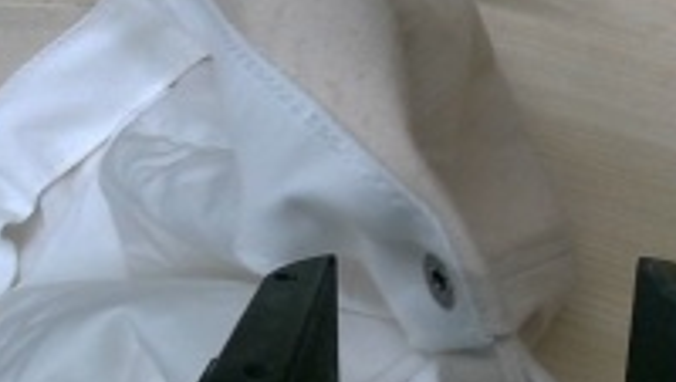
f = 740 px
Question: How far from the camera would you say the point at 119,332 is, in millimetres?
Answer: Roughly 178 millimetres.

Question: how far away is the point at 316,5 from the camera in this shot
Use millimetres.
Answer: It's roughly 125 millimetres from the lens.

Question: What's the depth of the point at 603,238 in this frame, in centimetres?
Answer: Estimated at 19.4 centimetres.

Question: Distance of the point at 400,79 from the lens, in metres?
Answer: 0.121 metres, roughly.

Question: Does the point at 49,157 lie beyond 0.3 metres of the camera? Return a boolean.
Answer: false

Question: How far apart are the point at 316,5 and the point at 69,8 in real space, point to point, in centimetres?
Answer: Somewhere around 12.5 centimetres.

